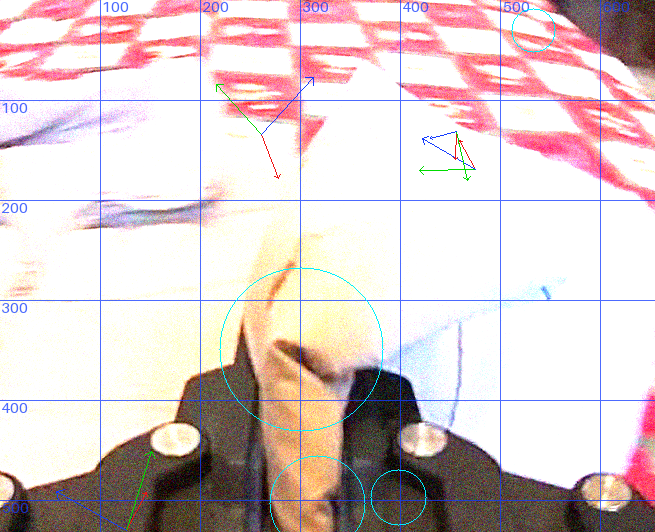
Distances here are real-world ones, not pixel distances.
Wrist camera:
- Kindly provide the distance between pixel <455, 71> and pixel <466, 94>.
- I get 6 cm.
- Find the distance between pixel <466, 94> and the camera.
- It's roughly 61 cm from the lens.
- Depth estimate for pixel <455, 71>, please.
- About 65 cm from the camera.
